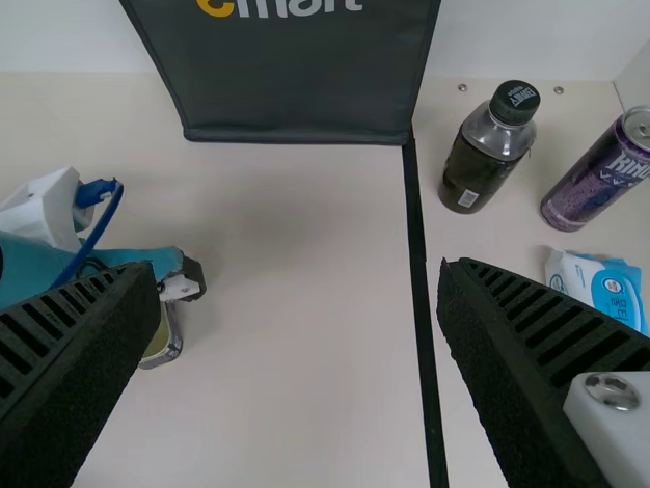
Estimate the distance between the camera and the purple can near (600,175). Round it. Say it as you would aloud.
=> sixteen inches
Can you estimate how far the spot at (275,114) is from the purple can near (600,175)? Round it. Say it as you would aloud.
=> fifteen inches
Length of the straight line joining the spot at (634,74) and the spot at (455,464)? Round it. Say it as you would aloud.
=> twenty-three inches
I need to know: is the spot at (643,171) nearer the camera than the spot at (137,271) is?
=> no
So how far away from us is the spot at (305,158) in this picture? Round it. Say it as you would aloud.
=> twenty-one inches
I need to know if the spot at (328,350) is closer than 7 inches to the camera.
=> no
How far from the spot at (328,350) is the spot at (643,171)? Round it. Say it as you would aloud.
=> fourteen inches
What's the distance from my viewpoint to the spot at (634,74)? Round it. Say it as you would aloud.
=> twenty-three inches
